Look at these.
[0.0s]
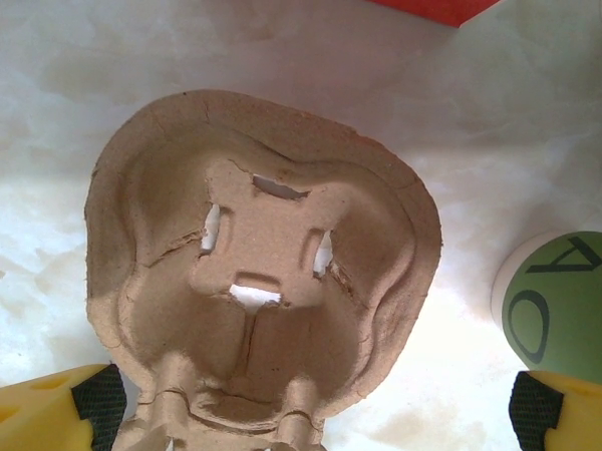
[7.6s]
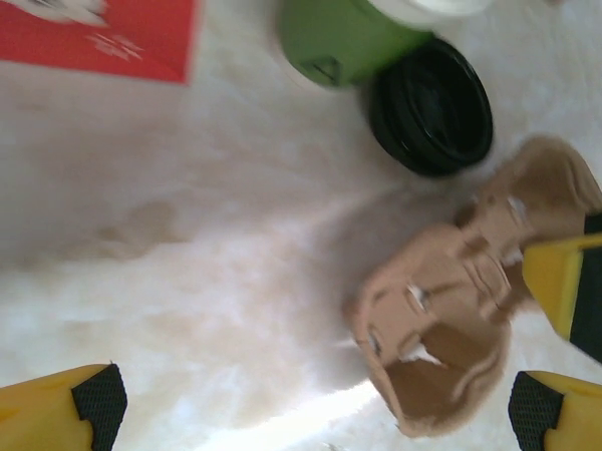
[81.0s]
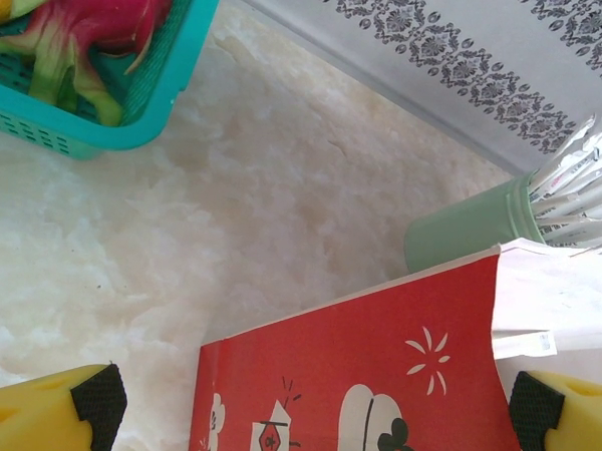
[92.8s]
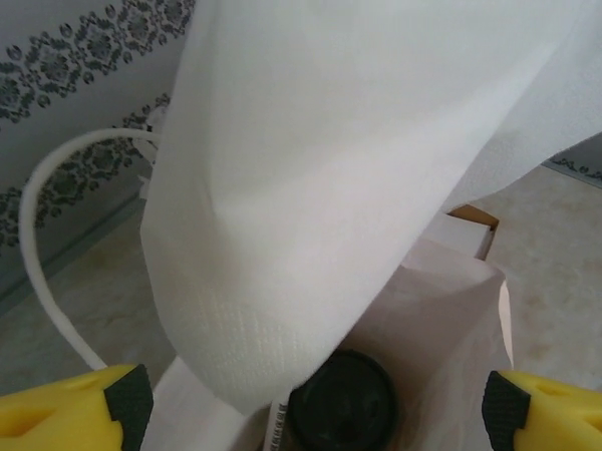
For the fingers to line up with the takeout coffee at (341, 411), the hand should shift 20 millimeters right.
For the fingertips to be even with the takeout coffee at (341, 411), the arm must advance 162 millimeters.
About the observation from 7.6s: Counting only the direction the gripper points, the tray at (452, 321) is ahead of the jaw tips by 143 millimeters.
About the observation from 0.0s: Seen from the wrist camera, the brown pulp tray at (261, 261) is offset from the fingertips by 24 millimeters left.
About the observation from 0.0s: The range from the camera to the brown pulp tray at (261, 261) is 166 millimeters.
